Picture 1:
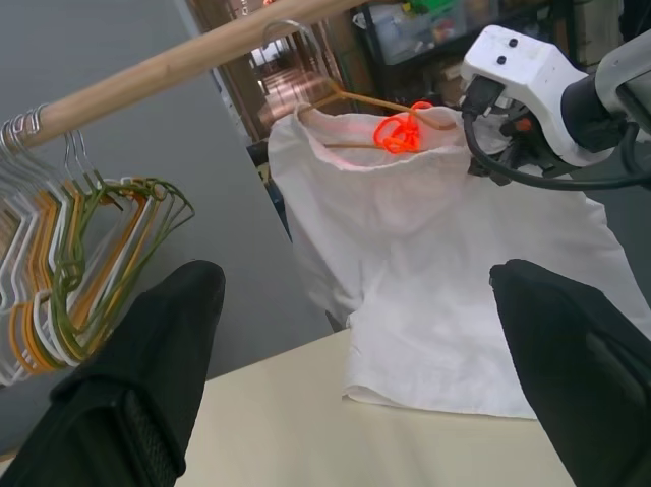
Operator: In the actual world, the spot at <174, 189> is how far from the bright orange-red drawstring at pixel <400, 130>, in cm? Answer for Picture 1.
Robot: 32.6 cm.
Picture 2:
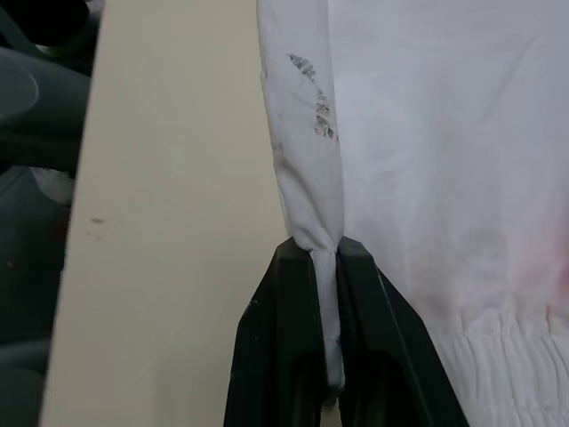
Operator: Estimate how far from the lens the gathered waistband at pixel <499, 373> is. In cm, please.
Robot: 8.2 cm.
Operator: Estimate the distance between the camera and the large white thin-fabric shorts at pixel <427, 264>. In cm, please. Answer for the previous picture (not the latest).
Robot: 42.6 cm.
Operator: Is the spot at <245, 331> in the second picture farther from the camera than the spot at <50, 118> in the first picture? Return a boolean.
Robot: False
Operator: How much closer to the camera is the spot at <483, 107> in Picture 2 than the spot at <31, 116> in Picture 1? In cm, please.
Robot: 22.6 cm.
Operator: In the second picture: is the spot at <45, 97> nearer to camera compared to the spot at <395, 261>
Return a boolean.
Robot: False
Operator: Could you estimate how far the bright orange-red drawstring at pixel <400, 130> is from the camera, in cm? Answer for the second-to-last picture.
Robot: 38.0 cm.
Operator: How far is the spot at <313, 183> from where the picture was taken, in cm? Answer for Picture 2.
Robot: 7.8 cm.
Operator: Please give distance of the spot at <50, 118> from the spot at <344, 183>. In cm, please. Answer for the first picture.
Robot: 27.4 cm.
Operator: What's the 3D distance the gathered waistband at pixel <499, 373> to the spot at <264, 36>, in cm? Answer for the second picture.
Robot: 10.0 cm.
